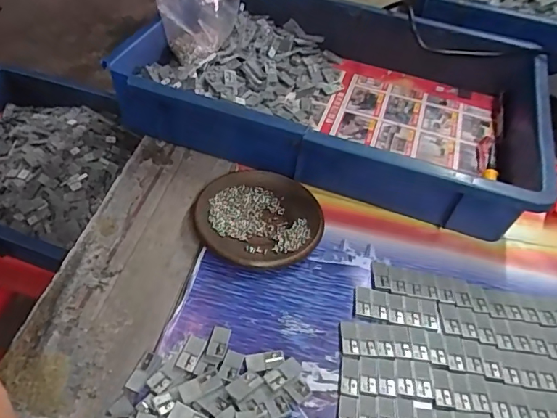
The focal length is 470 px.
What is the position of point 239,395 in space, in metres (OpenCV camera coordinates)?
(-0.026, 0.123, 0.311)

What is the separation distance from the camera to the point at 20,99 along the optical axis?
30.02 inches

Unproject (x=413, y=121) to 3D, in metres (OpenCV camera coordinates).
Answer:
(0.160, -0.104, 0.571)

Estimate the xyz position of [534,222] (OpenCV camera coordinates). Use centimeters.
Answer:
(25.5, 1.4, 48.2)

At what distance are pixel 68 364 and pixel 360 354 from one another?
21.3 cm

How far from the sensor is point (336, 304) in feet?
1.278

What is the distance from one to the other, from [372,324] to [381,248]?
82 mm

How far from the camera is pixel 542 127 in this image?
46.0 centimetres

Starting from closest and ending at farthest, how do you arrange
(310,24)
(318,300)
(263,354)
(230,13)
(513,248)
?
1. (263,354)
2. (318,300)
3. (513,248)
4. (230,13)
5. (310,24)

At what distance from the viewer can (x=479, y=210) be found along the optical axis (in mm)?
420

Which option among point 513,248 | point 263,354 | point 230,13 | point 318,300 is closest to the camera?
point 263,354

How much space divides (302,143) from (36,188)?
14.97 inches

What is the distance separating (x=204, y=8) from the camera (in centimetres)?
54.6

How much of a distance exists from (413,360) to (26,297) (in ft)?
1.703

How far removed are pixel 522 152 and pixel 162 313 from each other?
1.421 ft

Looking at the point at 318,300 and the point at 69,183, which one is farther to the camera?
the point at 69,183

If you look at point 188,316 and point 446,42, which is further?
point 446,42

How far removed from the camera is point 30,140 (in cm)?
66.0

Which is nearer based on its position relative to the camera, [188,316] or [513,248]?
[188,316]

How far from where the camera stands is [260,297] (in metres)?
0.387

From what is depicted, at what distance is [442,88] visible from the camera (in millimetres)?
628

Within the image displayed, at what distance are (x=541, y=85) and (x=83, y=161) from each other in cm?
56.3

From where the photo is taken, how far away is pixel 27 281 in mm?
621
